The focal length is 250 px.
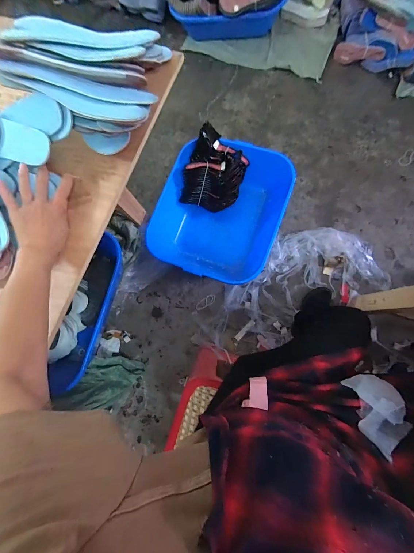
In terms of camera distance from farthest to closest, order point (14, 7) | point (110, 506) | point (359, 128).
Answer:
point (14, 7) → point (359, 128) → point (110, 506)

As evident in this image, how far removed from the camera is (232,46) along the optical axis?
136.7 centimetres

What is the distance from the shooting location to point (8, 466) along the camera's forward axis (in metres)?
0.178

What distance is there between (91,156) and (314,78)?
1345 mm

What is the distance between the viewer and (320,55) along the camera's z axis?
126.4 cm

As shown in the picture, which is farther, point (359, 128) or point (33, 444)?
point (359, 128)

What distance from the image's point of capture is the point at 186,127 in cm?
129.8

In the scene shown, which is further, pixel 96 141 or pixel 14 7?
pixel 14 7

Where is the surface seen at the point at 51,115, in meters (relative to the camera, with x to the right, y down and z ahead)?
(-0.266, -0.274, 0.418)

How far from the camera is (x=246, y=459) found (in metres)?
0.224

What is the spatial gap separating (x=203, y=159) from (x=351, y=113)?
914mm

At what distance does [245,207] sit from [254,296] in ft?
1.359

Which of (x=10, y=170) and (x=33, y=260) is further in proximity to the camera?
(x=10, y=170)

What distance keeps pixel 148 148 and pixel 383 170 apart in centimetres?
115.4

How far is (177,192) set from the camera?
3.631 ft

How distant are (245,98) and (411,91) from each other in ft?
2.601

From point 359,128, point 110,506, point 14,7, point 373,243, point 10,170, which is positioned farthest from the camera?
point 14,7

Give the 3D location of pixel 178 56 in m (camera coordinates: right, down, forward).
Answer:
(-0.061, -0.471, 0.525)

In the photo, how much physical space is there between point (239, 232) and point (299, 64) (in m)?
0.950

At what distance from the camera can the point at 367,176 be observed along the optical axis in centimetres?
113.6

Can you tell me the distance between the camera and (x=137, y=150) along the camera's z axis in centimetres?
49.8

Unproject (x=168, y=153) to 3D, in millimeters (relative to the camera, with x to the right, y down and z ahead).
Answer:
(-198, -627, 1251)

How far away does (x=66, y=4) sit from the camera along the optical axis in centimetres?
154.2
